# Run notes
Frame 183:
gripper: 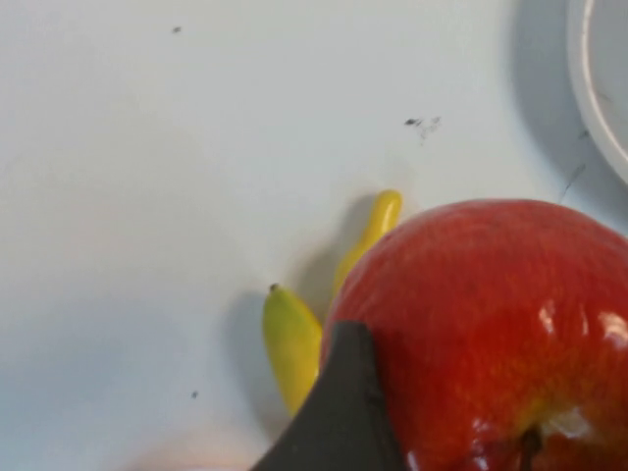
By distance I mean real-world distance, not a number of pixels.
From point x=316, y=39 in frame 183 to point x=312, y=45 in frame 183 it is 3 millimetres.
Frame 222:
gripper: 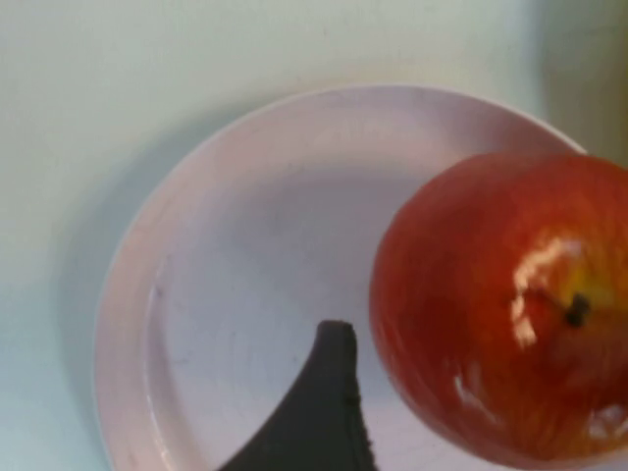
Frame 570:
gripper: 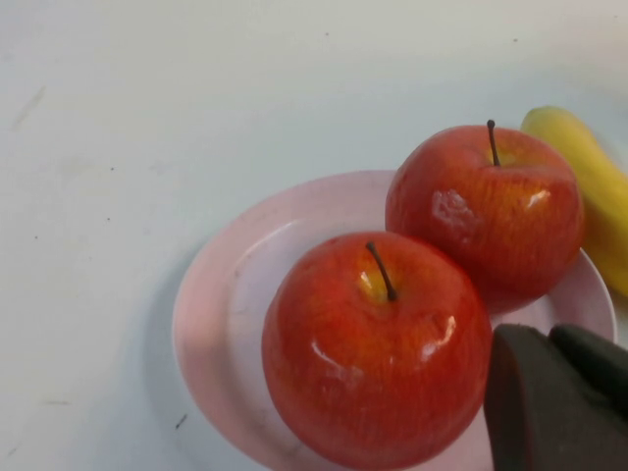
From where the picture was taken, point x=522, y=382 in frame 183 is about 101 millimetres away.
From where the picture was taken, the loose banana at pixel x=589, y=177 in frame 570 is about 288 millimetres away.
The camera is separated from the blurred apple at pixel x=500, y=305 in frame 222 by 131 millimetres.
